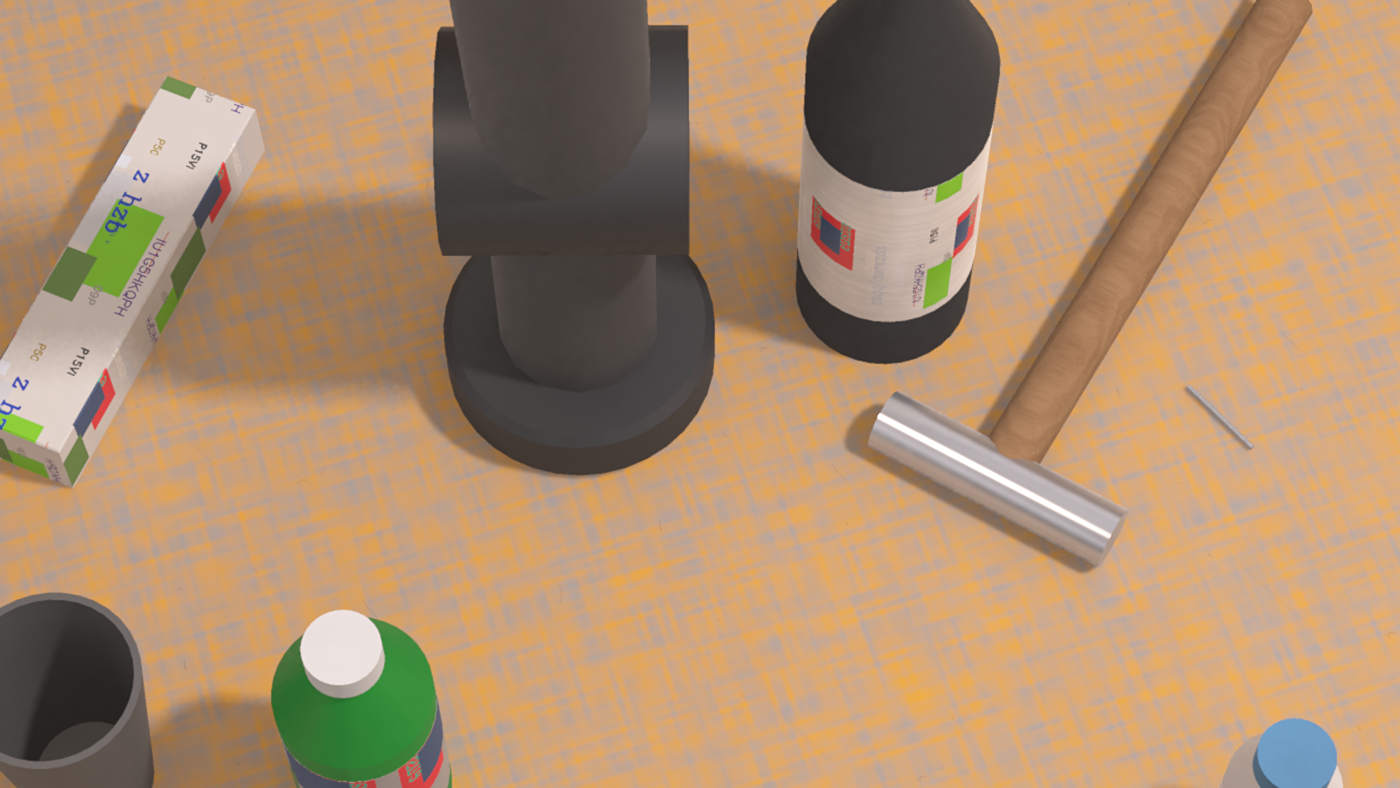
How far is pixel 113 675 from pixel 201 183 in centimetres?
23.7

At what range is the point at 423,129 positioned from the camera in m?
1.54

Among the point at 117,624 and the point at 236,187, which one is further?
the point at 236,187

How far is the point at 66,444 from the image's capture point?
1435 millimetres

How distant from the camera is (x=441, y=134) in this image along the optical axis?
1281 mm

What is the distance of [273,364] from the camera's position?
1.49m

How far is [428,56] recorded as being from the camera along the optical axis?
1.56m

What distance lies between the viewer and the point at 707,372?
1459mm

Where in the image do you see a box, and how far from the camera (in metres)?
(122, 277), 1.467 metres

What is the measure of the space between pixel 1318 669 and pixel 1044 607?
0.12 metres

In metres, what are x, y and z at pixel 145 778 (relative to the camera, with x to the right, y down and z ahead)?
(-0.223, 0.155, 1.379)

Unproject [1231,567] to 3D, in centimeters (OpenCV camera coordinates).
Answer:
(22.4, 7.3, 144.5)

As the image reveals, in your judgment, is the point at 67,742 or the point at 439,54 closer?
the point at 439,54

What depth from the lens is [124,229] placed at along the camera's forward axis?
147.7cm

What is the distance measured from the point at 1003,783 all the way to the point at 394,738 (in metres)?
0.26

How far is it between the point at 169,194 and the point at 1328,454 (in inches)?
20.13

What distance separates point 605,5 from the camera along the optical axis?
3.696ft
